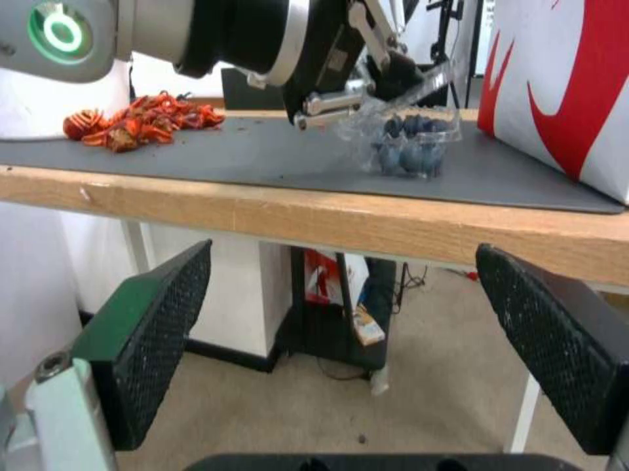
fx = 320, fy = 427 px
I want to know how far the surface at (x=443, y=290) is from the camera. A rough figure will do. The depth is 168 cm.
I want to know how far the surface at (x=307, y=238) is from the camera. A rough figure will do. The depth is 22 cm.
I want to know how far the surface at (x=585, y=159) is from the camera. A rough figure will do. The depth is 23 cm.
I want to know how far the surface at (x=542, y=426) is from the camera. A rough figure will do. The depth is 103 cm.
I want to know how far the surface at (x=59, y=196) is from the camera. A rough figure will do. The depth is 31 cm.
